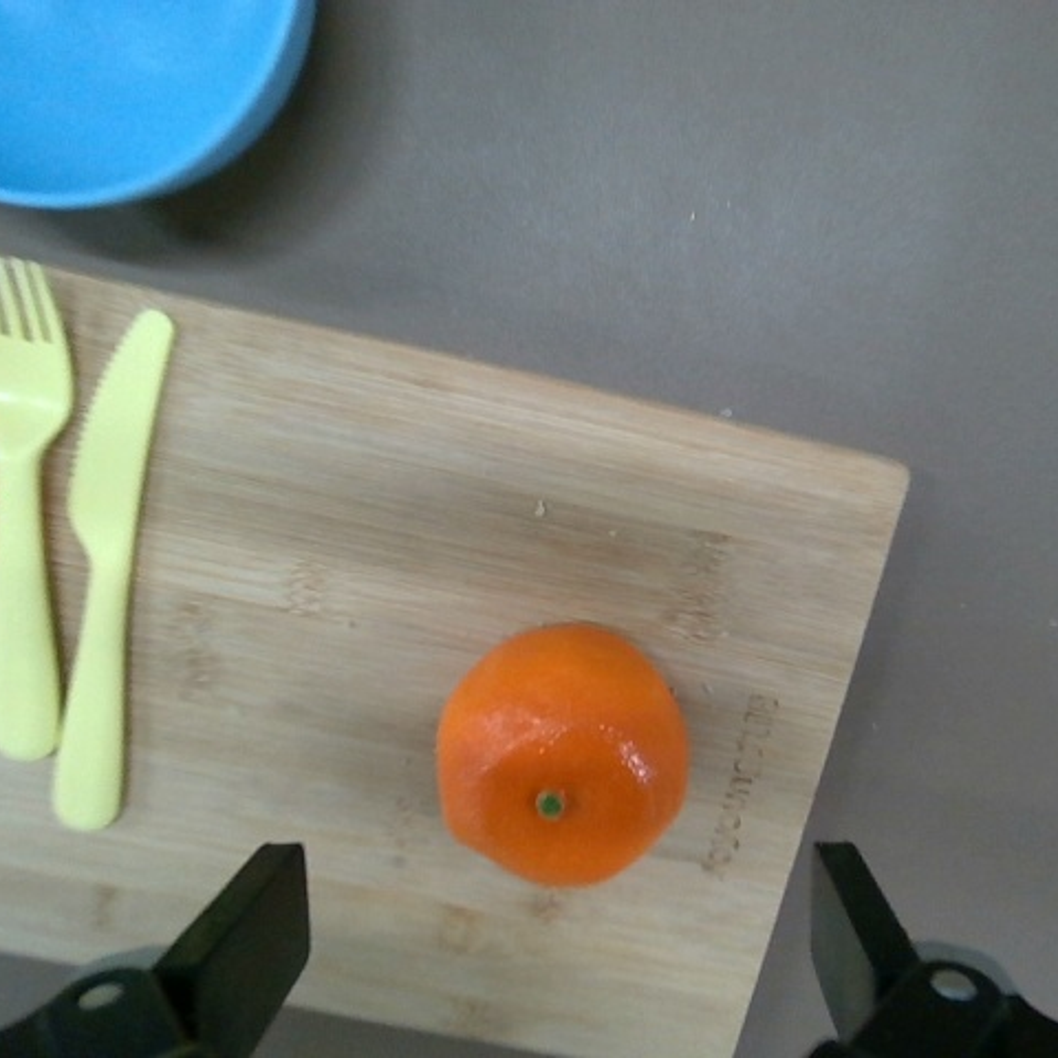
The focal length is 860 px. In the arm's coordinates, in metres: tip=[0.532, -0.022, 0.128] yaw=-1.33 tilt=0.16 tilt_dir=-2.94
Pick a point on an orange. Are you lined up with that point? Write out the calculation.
Orange: at (560, 737)
Where the gripper would land: (577, 715)
Offset right in the picture ≈ -0.004 m
Offset up in the picture ≈ -0.005 m
Picture right, in the arm's axes = (cos(yaw), sin(yaw)) = (cos(-1.33), sin(-1.33)) = (0.238, -0.971)
Picture up, in the arm's axes = (-sin(yaw), cos(yaw)) = (0.971, 0.238)
Move = offset right × picture right + offset up × picture up = -0.004 × (0.238, -0.971) + (-0.005) × (0.971, 0.238) = (-0.006, 0.003) m
New position = tip + move = (0.532, -0.022) + (-0.006, 0.003) = (0.526, -0.019) m
Distance to move = √((-0.006)² + 0.003²) = 0.007 m
Lined up (within 0.02 m)? 0.007 < 0.02, so yes
